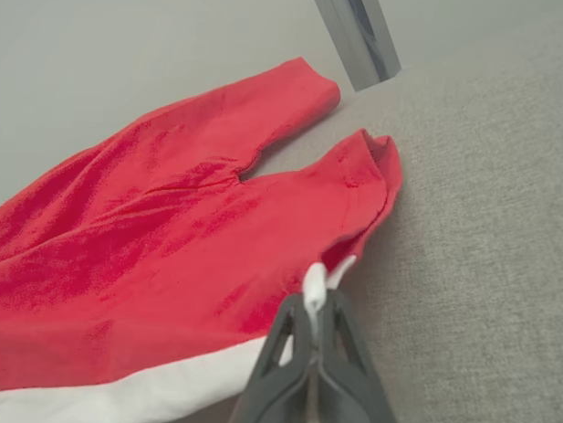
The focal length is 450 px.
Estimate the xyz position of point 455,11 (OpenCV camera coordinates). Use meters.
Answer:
(0.209, -0.239, 0.559)

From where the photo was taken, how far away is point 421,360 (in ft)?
0.42

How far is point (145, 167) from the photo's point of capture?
31.4 centimetres

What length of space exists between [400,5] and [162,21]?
29.9cm

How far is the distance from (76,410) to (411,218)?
15.1cm

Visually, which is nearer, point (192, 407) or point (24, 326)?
point (192, 407)

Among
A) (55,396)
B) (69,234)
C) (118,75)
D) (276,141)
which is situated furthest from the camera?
(118,75)

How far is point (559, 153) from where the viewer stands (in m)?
0.17

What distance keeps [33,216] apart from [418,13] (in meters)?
0.49

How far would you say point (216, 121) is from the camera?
336mm

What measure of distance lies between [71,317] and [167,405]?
81mm

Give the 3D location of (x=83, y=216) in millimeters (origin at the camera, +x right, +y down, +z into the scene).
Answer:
(-130, 4, 304)

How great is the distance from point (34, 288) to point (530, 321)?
0.23 meters

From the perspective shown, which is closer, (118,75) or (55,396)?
(55,396)

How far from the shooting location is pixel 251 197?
23.5 cm

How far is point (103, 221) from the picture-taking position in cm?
25.7

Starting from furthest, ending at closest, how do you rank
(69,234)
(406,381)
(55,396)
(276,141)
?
1. (276,141)
2. (69,234)
3. (55,396)
4. (406,381)

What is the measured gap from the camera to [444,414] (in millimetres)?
112

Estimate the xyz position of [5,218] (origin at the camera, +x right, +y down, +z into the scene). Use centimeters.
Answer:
(-17.5, 0.5, 29.3)

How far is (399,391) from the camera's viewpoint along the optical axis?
0.12 m

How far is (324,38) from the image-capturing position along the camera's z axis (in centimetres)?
59.6

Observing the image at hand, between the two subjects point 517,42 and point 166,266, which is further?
point 517,42

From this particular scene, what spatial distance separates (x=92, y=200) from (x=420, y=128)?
21.4cm
